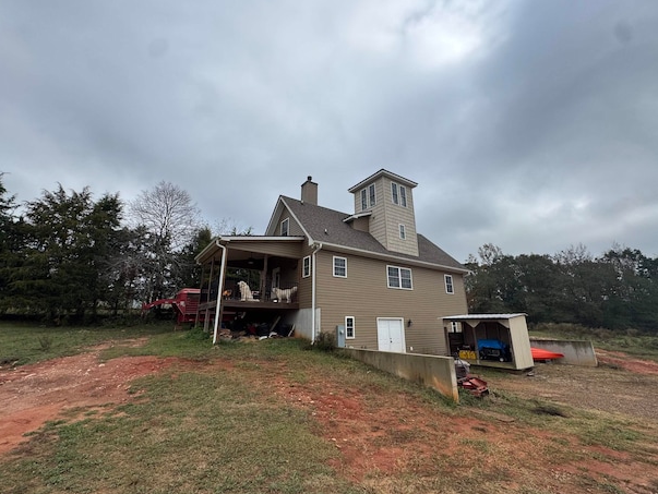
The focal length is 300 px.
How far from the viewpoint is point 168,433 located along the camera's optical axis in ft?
14.7

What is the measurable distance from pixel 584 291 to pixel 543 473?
144ft

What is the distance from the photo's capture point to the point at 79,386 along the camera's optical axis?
708 cm

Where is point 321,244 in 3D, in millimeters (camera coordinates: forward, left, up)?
(12844, 324, 97)

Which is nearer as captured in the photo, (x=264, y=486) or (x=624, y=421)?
(x=264, y=486)

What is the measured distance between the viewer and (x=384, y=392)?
24.3ft

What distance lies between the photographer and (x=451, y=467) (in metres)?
4.01

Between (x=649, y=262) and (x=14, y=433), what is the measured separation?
66101 millimetres

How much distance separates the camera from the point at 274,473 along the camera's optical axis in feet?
11.5

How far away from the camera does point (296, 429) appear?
4.85m

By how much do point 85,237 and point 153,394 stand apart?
1877 cm

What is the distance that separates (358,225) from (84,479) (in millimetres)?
15001

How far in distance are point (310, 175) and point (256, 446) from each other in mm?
16084

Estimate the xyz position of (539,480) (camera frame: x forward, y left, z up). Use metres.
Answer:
(3.80, -2.60, -2.88)

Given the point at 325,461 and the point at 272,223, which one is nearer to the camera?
the point at 325,461

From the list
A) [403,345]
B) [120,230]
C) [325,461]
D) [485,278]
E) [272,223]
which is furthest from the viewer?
[485,278]

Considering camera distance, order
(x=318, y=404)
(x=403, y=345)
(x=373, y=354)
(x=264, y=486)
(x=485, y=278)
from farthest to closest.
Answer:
1. (x=485, y=278)
2. (x=403, y=345)
3. (x=373, y=354)
4. (x=318, y=404)
5. (x=264, y=486)

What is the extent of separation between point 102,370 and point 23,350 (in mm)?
5585

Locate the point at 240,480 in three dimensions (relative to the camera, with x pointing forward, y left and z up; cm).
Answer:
(331, 95, -251)

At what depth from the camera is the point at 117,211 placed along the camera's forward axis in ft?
75.6

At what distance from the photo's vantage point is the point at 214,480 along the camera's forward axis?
10.8ft

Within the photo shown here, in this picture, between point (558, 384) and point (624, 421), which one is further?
point (558, 384)

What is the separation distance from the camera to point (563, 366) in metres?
14.9
